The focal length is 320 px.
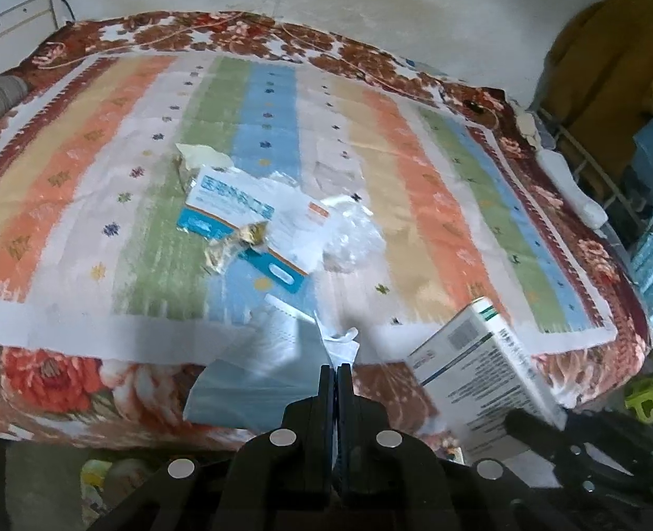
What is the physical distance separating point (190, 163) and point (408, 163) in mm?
447

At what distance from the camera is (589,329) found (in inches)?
20.13

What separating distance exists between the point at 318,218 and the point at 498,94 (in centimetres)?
133.9

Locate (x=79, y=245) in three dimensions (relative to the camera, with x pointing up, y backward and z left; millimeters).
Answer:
(32, -299, 292)

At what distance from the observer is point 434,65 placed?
1.105 meters

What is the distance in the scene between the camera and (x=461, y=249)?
52.2 centimetres

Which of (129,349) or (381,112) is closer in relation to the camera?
(129,349)

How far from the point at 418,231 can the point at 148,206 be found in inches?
15.86

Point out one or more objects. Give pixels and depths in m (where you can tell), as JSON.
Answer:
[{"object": "striped bedspread", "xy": [434, 203], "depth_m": 0.583}, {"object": "yellowish wrapper", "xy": [235, 245], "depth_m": 0.332}, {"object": "light blue face mask", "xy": [256, 376]}, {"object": "torn cream carton", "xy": [198, 161], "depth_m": 0.373}]

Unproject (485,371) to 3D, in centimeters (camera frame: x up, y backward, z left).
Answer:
(-6.1, -16.8, -9.5)

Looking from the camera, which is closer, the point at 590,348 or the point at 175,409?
the point at 175,409

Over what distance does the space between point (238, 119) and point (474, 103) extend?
986 mm

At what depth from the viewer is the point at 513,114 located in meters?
1.122

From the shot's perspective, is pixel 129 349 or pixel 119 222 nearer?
pixel 129 349

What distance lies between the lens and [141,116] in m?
0.496

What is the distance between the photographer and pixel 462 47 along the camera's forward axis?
3.345 feet

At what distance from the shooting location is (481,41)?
98.5 cm

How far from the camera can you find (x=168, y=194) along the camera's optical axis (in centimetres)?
39.0
